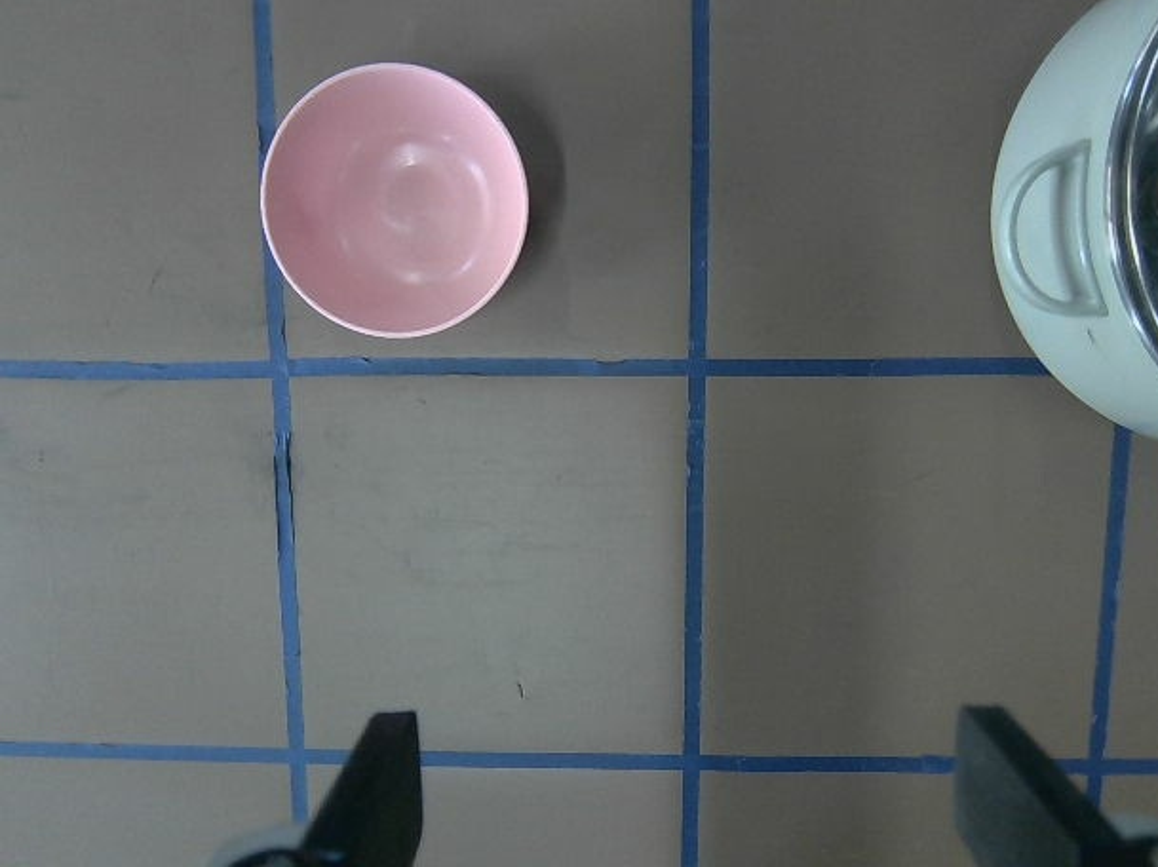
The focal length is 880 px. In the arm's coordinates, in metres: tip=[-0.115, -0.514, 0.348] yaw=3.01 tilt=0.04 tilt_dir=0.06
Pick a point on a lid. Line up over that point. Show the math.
Lid: at (1147, 126)
Where the gripper would land: (660, 445)
Offset right in the image: about 0.195 m
Offset up in the image: about 0.148 m
Image right, in the arm's axes = (cos(yaw), sin(yaw)) = (cos(3.01), sin(3.01)) = (-0.991, 0.131)
Image up, in the arm's axes = (-sin(yaw), cos(yaw)) = (-0.131, -0.991)
Move = offset right * image right + offset up * image up = 0.195 * (-0.991, 0.131) + 0.148 * (-0.131, -0.991) = (-0.213, -0.121) m
Target = tip + move = (-0.115, -0.514) + (-0.213, -0.121) = (-0.328, -0.635) m
Length of the move = sqrt((-0.213)^2 + (-0.121)^2) = 0.245 m
Already lined up (within 0.02 m)? 0.245 >= 0.02, so no
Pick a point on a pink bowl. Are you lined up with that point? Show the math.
Pink bowl: at (394, 187)
Where the gripper would land: (660, 445)
Offset right in the image: about -0.144 m
Offset up in the image: about 0.145 m
Image right, in the arm's axes = (cos(yaw), sin(yaw)) = (cos(3.01), sin(3.01)) = (-0.991, 0.131)
Image up, in the arm's axes = (-sin(yaw), cos(yaw)) = (-0.131, -0.991)
Move = offset right * image right + offset up * image up = -0.144 * (-0.991, 0.131) + 0.145 * (-0.131, -0.991) = (0.124, -0.163) m
Target = tip + move = (-0.115, -0.514) + (0.124, -0.163) = (0.009, -0.677) m
Length of the move = sqrt(0.124^2 + (-0.163)^2) = 0.205 m
Lined up (within 0.02 m)? 0.205 >= 0.02, so no
